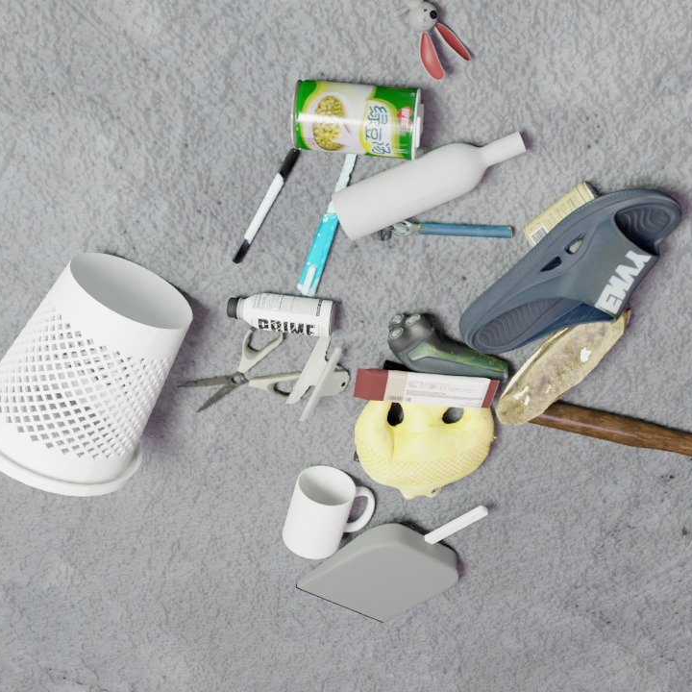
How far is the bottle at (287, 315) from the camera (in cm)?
97.6
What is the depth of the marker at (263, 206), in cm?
92.7
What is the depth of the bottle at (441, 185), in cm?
88.2
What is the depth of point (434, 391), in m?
0.982
